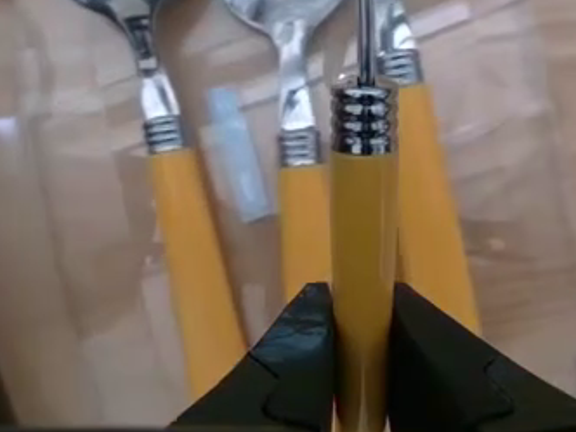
### Looking at this photo, what's the depth of the orange-handled spoon at (x=361, y=170)? No need to be exact.
Looks like 0.08 metres.

### i need the depth for pixel (x=153, y=268)
No need to be exact.
Somewhere near 0.17 metres.

### i need the depth for pixel (x=203, y=245)
No need to be exact.
I'd say 0.17 metres.

